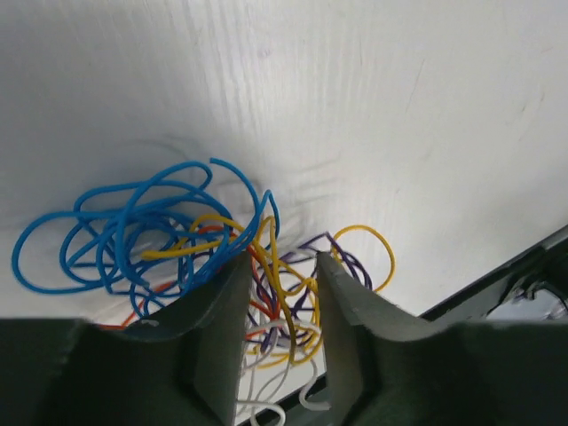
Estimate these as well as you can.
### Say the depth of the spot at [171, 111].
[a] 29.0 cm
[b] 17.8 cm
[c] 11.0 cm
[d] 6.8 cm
c

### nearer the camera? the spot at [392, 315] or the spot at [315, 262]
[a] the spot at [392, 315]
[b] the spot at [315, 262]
a

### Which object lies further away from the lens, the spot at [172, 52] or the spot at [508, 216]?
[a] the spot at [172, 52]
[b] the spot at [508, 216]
b

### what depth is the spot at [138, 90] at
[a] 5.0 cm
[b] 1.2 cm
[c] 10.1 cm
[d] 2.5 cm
c

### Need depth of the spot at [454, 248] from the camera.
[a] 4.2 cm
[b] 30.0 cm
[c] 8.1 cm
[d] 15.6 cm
b

